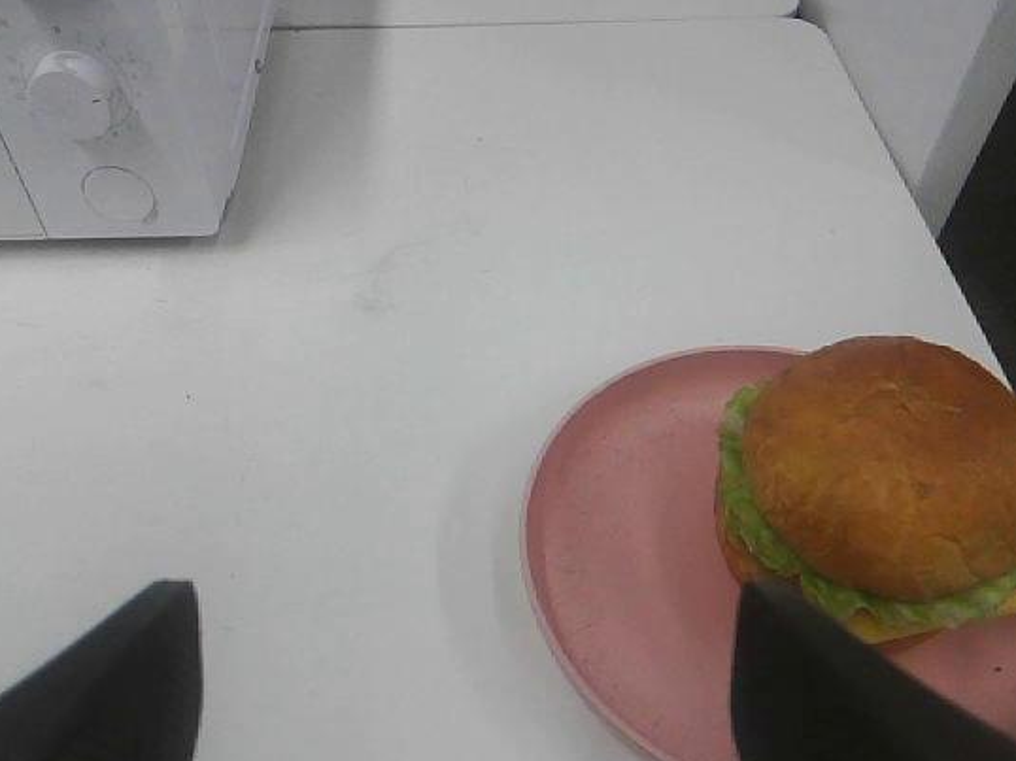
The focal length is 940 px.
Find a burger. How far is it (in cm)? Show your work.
Location: (888, 480)
Opposite edges: (882, 337), (882, 641)
Span in the image = 641 - 337 = 304 px
Real span ~ 10.9 cm
Depth = focal length * real span / span in the image = 940 * 10.9 / 304 = 33.7 cm
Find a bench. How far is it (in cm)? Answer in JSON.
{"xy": [244, 457], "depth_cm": 43.1}
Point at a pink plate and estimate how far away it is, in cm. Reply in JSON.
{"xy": [624, 529], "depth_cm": 40.0}
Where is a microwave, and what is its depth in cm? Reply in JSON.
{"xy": [74, 116], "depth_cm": 43.5}
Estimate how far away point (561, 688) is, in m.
0.357
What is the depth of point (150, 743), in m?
0.099
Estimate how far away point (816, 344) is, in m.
0.468
